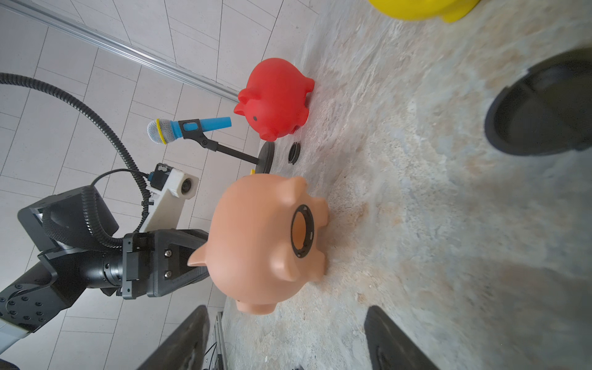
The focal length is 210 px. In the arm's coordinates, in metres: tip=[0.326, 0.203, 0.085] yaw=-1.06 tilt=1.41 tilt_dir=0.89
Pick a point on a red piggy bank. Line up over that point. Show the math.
Red piggy bank: pixel (272, 98)
Spot straight below the gripper: (406, 328)
Gap right in the image ~ -0.055 m
Gap up in the image ~ 0.292 m
Image right, in the arm's axes = (cos(yaw), sin(yaw)) = (cos(-1.06), sin(-1.06)) = (0.489, -0.872)
Image up, in the arm's axes = (-sin(yaw), cos(yaw)) = (0.872, 0.489)
Move = gap right * image right + gap up * image up = -0.055 * (0.489, -0.872) + 0.292 * (0.872, 0.489) = (0.228, 0.191) m
Target = tip + move = (0.326, 0.203) + (0.228, 0.191) = (0.554, 0.394) m
Length of the move = sqrt(0.228**2 + 0.191**2) = 0.297 m
Lined up before moving (within 0.02 m)? 0.297 >= 0.02, so no
